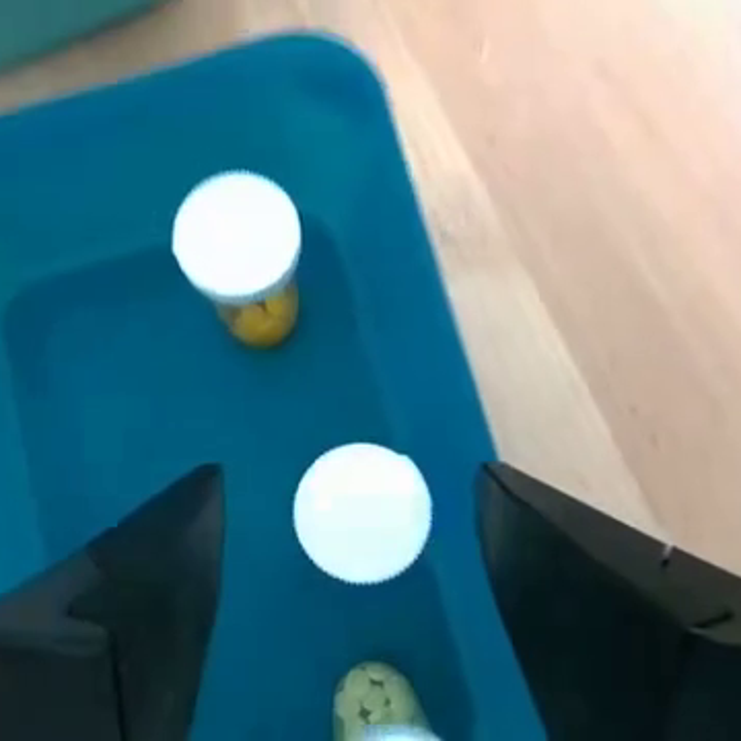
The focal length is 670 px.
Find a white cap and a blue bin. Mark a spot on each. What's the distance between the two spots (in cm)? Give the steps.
White cap: pixel (237, 219), depth ~ 13.5 cm
Blue bin: pixel (42, 379), depth ~ 19.6 cm
Gap in the image plane ~ 7.0 cm
Depth gap = 19.6 - 13.5 = 6.1 cm
Distance = sqrt(gap in the image plane**2 + depth gap**2) = sqrt(7.0**2 + 6.1**2) = 9.3 cm
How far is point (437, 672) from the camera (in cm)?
17.6
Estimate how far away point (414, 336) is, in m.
0.138
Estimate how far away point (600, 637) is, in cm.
7.1
